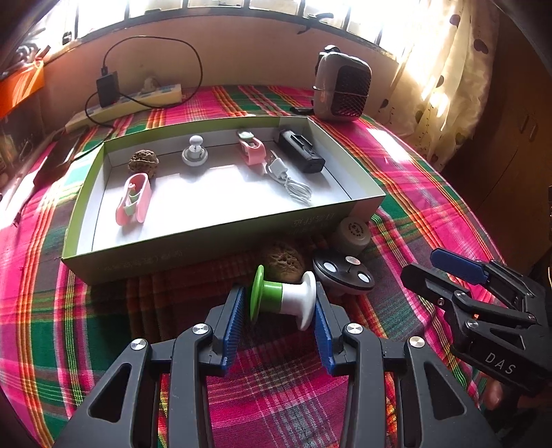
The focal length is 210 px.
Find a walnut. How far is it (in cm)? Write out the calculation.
Pixel: (283, 261)
Edges: (262, 265), (304, 260)
Size in the image = √((304 − 262)² + (265 − 260)²) = 42 px
True size ≈ 2.5 cm
Distance = focal length × true size / size in the image = 210 × 2.5 / 42 = 12.5 cm
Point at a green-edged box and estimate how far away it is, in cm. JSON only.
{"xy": [220, 237], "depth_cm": 12.0}
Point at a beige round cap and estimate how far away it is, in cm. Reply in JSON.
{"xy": [351, 234], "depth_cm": 14.9}
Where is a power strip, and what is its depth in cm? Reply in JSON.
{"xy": [155, 100], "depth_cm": 28.7}
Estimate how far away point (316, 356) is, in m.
0.111
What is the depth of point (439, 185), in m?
0.289
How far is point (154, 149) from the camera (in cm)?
18.8
